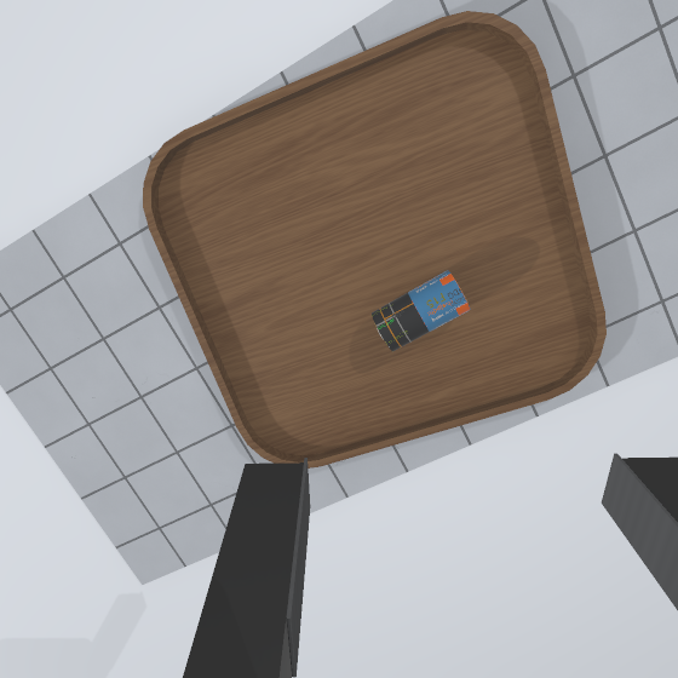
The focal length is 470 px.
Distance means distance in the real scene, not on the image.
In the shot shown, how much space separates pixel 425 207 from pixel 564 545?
0.806ft

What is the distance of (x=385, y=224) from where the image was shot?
271 millimetres

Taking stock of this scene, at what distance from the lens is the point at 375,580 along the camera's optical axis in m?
0.338

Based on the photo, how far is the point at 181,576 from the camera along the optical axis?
35.1 cm

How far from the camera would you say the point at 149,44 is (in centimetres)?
26.2

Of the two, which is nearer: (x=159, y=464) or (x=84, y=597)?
(x=159, y=464)

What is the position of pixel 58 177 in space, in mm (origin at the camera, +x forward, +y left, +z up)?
(285, 171, 99)

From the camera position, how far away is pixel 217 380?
0.293 m

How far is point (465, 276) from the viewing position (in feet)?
0.899

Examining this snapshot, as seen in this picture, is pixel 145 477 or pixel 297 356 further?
pixel 145 477

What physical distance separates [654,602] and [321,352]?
0.290 m

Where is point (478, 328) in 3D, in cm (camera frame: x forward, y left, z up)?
(28.1, -8.4, 0.6)

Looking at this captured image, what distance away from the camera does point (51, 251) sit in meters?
0.294

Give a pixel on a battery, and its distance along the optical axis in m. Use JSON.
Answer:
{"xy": [420, 311], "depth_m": 0.255}

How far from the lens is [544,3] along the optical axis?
0.788 feet

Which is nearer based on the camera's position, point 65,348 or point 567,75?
point 567,75

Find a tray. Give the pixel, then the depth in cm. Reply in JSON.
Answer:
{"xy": [369, 227], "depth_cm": 27.2}

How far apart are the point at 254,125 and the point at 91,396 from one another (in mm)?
207

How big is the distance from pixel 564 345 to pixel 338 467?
16.3cm
